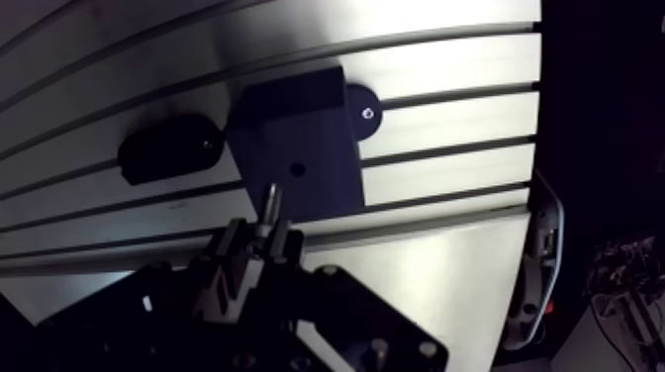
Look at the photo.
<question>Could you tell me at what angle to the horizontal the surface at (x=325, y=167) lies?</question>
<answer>around 1°</answer>
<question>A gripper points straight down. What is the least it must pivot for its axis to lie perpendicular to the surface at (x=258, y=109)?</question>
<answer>around 89°</answer>
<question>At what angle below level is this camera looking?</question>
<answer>around 53°</answer>
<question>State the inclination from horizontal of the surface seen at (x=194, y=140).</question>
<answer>around 19°</answer>
